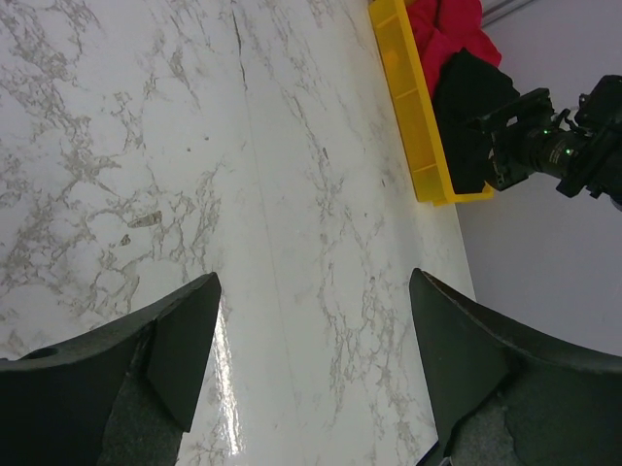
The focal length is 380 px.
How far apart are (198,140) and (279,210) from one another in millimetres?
99

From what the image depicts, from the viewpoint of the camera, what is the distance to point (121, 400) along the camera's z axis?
76 millimetres

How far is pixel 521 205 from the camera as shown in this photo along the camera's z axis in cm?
73.8

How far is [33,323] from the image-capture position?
203 mm

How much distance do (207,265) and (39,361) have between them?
23.1cm

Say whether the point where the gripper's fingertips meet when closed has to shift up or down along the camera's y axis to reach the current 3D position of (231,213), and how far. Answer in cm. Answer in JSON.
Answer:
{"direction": "up", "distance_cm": 3.7}

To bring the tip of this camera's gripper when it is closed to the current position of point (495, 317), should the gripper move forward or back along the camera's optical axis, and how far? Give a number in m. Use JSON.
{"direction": "back", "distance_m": 0.053}

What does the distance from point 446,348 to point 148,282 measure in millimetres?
210

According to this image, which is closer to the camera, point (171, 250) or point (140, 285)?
point (140, 285)

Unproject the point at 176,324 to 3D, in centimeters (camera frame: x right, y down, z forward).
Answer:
(-3.8, 2.5, 10.4)

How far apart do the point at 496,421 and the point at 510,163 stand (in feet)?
1.727

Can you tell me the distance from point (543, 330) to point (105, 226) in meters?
0.767

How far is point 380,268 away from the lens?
19.10 inches

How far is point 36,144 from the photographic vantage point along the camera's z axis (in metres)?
0.222

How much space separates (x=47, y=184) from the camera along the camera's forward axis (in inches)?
8.74

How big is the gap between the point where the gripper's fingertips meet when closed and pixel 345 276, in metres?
0.280

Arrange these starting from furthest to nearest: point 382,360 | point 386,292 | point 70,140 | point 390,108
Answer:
point 390,108 → point 386,292 → point 382,360 → point 70,140

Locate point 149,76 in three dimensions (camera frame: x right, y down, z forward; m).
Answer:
(-0.128, -0.122, 0.290)

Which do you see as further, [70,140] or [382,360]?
[382,360]

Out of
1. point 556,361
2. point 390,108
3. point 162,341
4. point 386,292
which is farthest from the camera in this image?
point 390,108

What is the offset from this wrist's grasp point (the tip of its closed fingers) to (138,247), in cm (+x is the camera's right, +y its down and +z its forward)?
(-11.8, -1.0, 10.6)

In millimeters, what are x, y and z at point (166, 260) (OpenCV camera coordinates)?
(-106, 18, 269)

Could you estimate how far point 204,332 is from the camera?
0.129 m

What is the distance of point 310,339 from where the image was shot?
36.2 centimetres

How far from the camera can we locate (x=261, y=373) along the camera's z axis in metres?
0.311

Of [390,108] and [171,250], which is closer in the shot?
[171,250]

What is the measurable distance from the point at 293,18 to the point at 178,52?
199mm
